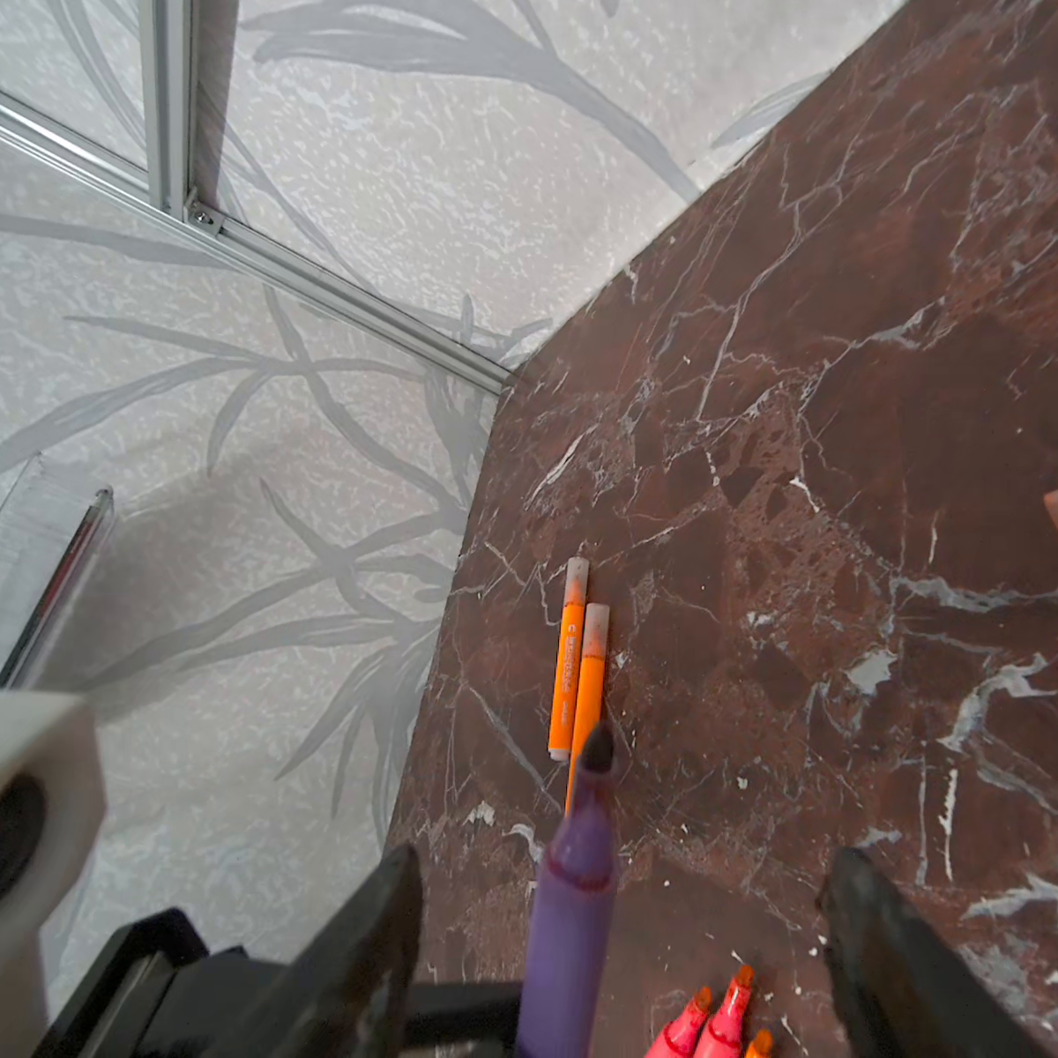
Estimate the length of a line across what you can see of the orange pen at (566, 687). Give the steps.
Real size ≈ 13.3 cm
Edge pixels: (561, 760), (575, 558)
Apparent size = √((575 − 561)² + (760 − 558)²) = 202 px
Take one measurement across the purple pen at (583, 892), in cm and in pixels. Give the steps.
Real size ≈ 1.4 cm
Edge pixels: (537, 886), (614, 897)
Apparent size = √((614 − 537)² + (897 − 886)²) = 78 px
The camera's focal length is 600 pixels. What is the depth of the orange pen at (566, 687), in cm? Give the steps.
Depth = focal length × real size ÷ apparent size = 600 × 13.3 ÷ 202 = 39.5 cm
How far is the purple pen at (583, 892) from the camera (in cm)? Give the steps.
Depth = focal length × real size ÷ apparent size = 600 × 1.4 ÷ 78 = 10.8 cm
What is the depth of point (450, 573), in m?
0.771
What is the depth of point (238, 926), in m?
0.591
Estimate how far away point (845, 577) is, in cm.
26.0
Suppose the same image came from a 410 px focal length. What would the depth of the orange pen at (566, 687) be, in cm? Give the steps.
Depth = focal length × real size ÷ apparent size = 410 × 13.3 ÷ 202 = 27.0 cm
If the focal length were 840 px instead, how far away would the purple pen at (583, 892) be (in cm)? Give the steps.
Depth = focal length × real size ÷ apparent size = 840 × 1.4 ÷ 78 = 15.1 cm
